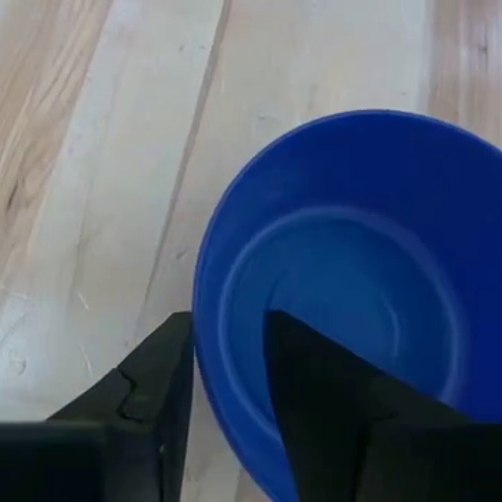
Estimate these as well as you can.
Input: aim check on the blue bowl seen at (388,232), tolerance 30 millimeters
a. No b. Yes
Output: a
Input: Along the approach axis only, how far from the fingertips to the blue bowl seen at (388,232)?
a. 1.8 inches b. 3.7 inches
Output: a
